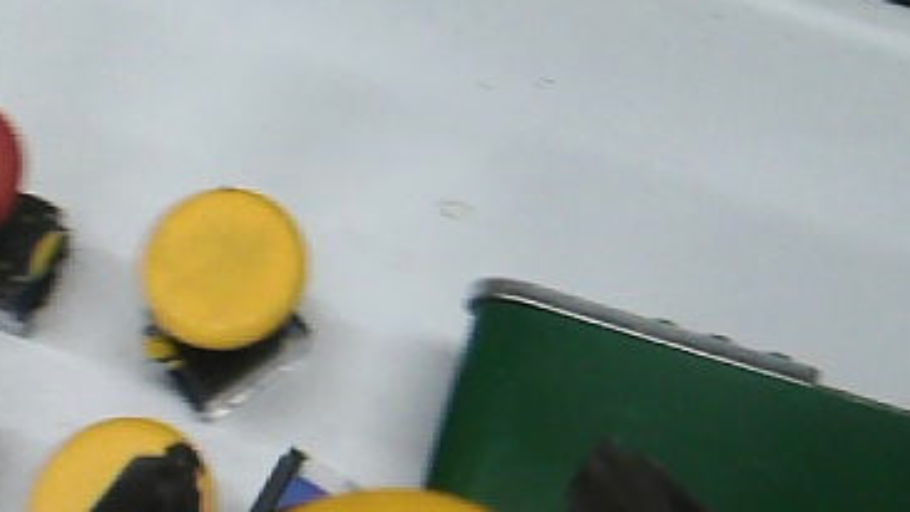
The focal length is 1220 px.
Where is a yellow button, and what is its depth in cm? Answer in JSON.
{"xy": [227, 257], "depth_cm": 27.4}
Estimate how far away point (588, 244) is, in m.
0.363
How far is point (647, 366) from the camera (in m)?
0.277
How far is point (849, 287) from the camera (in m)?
0.365
